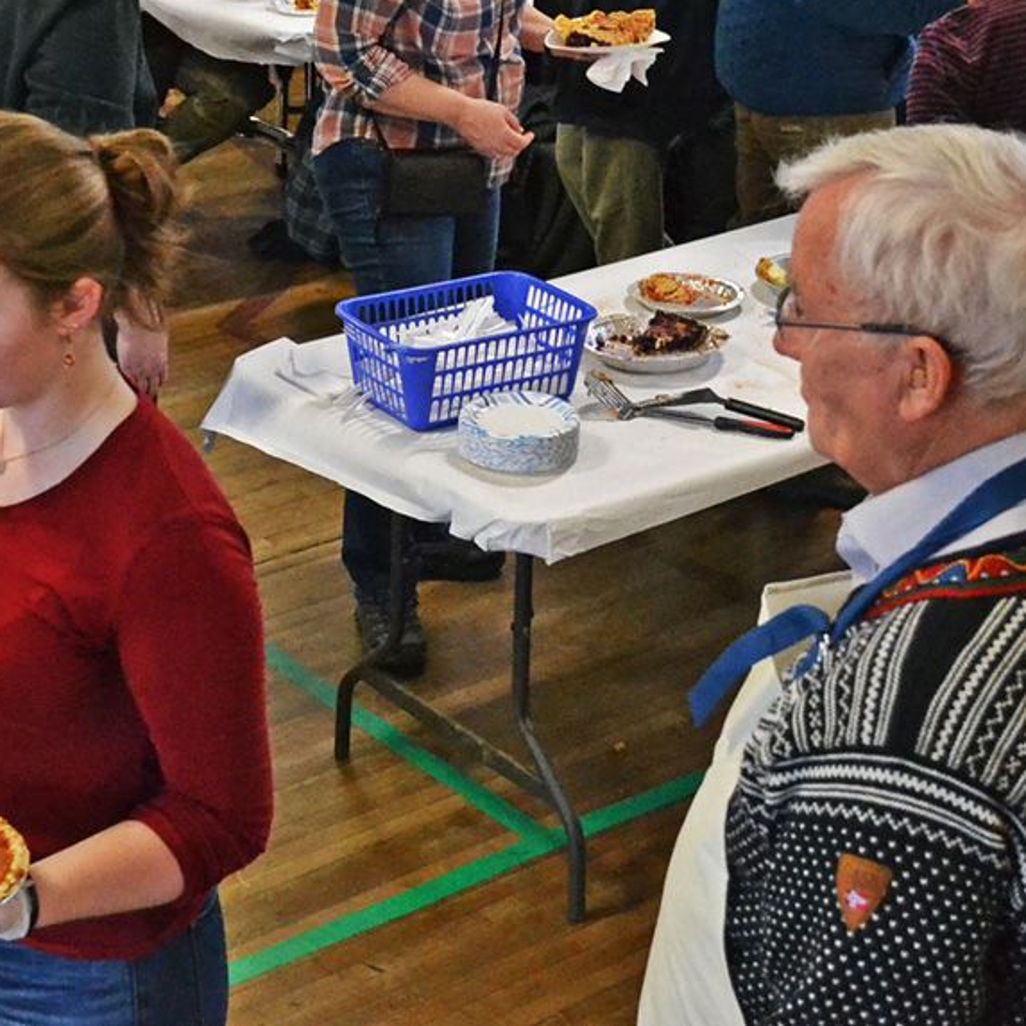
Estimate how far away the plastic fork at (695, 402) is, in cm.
333.4
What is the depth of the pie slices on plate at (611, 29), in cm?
428.1
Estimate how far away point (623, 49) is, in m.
4.199
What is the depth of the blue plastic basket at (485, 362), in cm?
327.0
